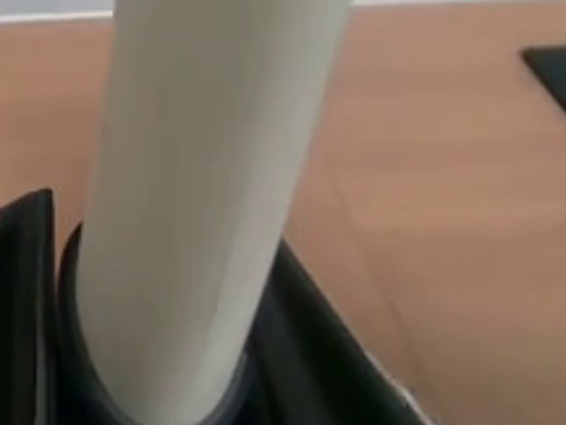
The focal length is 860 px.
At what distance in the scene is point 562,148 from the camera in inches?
27.02

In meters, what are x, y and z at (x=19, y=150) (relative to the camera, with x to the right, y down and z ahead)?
(-0.171, -0.042, 0.539)

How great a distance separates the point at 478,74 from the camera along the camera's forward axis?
73.6 centimetres

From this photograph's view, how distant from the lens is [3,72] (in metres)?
0.590

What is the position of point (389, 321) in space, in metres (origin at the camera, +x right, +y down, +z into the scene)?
(0.059, 0.064, 0.525)

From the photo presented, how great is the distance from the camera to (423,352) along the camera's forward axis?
514mm

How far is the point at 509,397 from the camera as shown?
0.509 metres

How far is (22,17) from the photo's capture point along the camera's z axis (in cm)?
66.1

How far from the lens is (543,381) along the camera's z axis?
1.718 feet

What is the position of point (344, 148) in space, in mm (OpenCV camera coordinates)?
(40, -45, 632)

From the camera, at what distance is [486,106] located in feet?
2.327

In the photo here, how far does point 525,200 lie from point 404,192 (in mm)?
85

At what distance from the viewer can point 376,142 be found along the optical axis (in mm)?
643

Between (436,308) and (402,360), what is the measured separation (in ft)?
0.166

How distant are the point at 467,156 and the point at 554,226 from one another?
0.078 m
